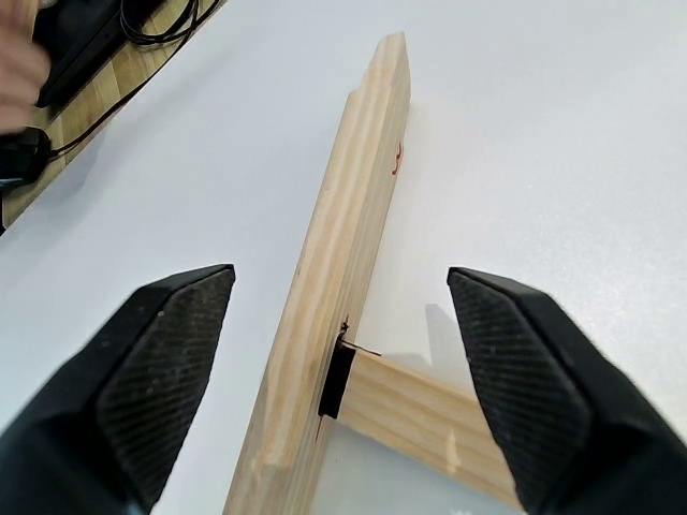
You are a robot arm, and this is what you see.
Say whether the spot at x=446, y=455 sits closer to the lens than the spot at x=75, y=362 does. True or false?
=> false
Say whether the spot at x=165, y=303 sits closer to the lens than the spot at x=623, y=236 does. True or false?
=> true
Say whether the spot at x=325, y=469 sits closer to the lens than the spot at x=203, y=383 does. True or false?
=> false
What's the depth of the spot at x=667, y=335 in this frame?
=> Around 10.5 centimeters.
